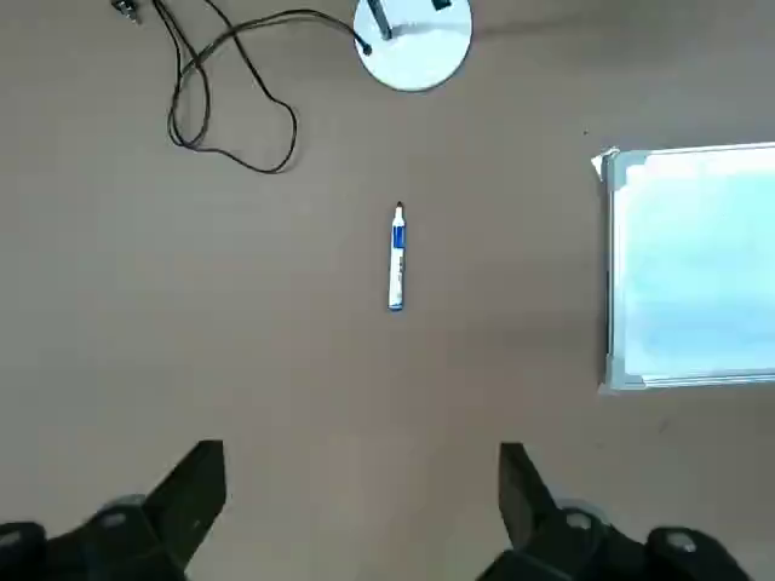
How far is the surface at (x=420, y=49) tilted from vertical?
~84°

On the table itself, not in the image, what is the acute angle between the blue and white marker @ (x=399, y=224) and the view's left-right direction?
~88°

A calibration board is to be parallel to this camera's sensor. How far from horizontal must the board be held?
~8°

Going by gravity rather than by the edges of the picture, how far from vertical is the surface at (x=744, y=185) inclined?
~89°

